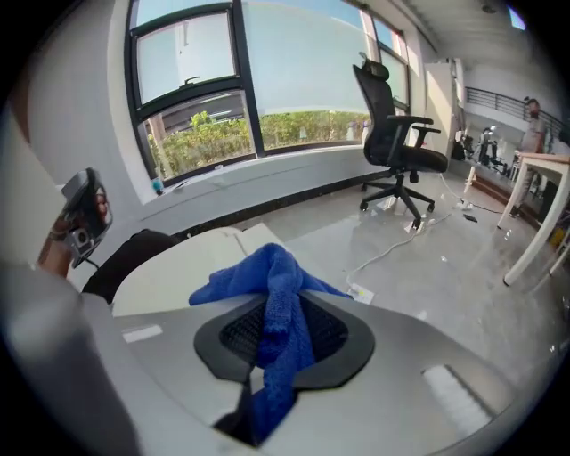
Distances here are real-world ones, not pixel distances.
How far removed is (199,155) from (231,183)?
0.457m

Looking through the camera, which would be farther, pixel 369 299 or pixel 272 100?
pixel 272 100

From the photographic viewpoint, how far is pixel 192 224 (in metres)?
0.843

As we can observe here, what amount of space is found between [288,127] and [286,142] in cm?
13.3

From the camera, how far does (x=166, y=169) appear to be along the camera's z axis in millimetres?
840

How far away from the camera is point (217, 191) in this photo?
0.817 meters

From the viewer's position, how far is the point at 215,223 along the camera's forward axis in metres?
0.913

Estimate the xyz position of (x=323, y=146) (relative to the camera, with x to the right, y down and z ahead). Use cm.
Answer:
(35.6, -79.7, 123.2)

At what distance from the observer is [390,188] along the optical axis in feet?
2.709

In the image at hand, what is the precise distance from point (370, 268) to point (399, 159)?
60.6 cm

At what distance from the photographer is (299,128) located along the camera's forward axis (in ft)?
3.647

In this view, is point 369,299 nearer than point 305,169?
Yes

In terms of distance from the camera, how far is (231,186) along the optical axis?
83.7 centimetres

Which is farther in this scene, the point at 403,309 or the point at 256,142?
the point at 256,142

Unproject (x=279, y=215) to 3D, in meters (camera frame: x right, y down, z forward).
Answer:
(-0.069, -0.067, 0.985)

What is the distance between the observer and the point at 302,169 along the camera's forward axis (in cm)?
98.0

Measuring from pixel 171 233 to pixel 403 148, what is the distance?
155.4cm
